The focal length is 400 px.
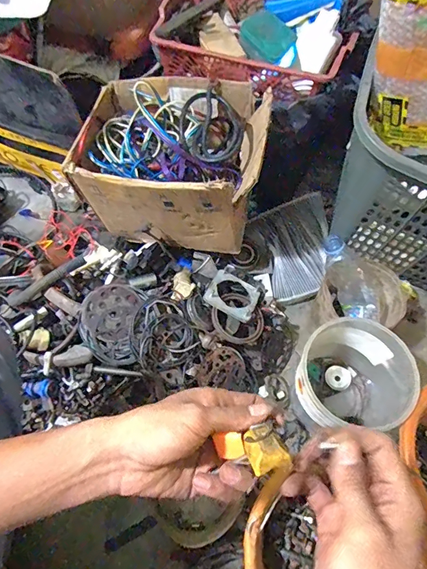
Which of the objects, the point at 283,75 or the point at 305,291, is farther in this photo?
the point at 305,291

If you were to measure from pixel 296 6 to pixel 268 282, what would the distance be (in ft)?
1.680

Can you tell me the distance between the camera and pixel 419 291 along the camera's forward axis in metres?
0.829

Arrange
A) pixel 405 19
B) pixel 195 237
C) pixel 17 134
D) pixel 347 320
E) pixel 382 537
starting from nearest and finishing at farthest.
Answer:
pixel 382 537, pixel 405 19, pixel 347 320, pixel 195 237, pixel 17 134

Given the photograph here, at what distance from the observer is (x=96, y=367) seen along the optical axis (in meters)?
0.661

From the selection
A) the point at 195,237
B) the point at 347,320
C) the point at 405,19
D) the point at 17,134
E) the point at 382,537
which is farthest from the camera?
the point at 17,134

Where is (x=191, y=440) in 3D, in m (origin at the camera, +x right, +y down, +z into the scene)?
(-0.016, 0.115, 0.294)

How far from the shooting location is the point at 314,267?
32.24 inches

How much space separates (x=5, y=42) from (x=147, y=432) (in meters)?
0.677

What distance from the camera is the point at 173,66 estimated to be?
72.0 centimetres

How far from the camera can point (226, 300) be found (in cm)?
71.2

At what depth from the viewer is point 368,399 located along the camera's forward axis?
714 millimetres

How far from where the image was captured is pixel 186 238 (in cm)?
72.9

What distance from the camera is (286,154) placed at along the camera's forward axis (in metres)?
0.771

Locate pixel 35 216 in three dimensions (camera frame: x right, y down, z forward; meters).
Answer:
(-0.393, -0.150, 0.882)

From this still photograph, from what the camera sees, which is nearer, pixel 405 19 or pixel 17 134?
pixel 405 19

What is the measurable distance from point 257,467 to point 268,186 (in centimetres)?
61.9

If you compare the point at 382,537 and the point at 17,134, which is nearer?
the point at 382,537

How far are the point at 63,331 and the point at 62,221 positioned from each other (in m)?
0.296

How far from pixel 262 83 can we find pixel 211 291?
37.8cm

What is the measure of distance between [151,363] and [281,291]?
31.3 cm

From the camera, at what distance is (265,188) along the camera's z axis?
2.642ft

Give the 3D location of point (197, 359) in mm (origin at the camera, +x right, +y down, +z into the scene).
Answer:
(-28, 126, 667)
